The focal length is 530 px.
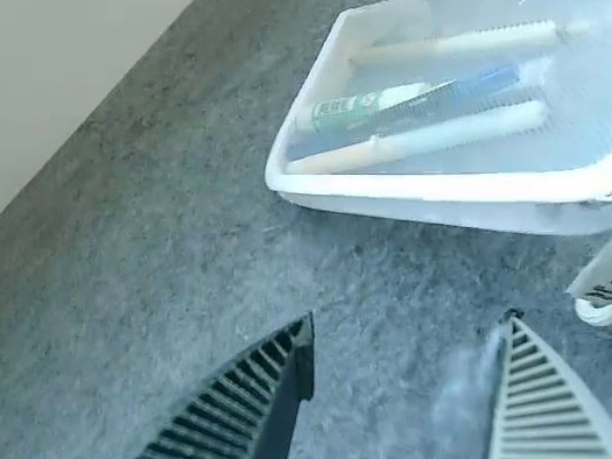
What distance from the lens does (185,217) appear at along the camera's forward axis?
364mm

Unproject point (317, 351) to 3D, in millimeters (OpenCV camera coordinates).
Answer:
(6, 65, 277)

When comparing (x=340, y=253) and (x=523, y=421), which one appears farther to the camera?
(x=340, y=253)

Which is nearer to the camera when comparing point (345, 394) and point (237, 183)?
point (345, 394)

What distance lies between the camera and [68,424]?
1.119ft

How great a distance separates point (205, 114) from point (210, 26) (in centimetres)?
8.8

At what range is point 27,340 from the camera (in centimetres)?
39.3

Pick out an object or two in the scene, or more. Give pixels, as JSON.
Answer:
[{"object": "pouch", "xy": [482, 190]}]

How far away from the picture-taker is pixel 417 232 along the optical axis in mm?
276

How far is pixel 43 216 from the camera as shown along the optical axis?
44.4 centimetres

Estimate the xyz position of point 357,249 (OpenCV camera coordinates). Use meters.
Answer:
(0.028, 0.011, 0.289)

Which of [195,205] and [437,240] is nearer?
[437,240]

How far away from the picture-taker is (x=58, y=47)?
1.388 ft

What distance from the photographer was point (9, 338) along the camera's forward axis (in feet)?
1.325

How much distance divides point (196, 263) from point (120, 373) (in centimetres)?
8.3

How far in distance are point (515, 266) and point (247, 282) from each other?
0.153 meters

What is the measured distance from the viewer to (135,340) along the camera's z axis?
34.2cm

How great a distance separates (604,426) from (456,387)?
162mm
